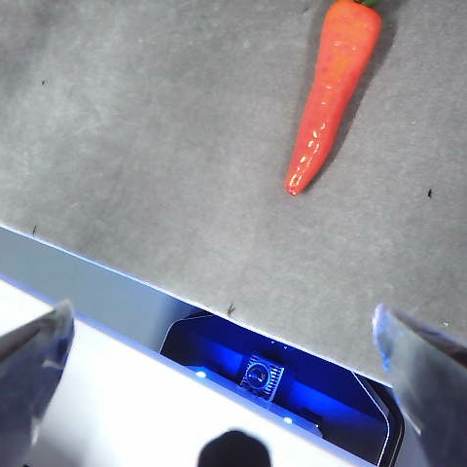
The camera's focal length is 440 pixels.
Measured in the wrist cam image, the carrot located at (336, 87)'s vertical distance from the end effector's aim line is 56 millimetres up.
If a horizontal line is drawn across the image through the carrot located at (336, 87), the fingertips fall below it.
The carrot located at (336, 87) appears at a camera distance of 306 millimetres.
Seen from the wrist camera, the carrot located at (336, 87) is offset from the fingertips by 76 millimetres right.
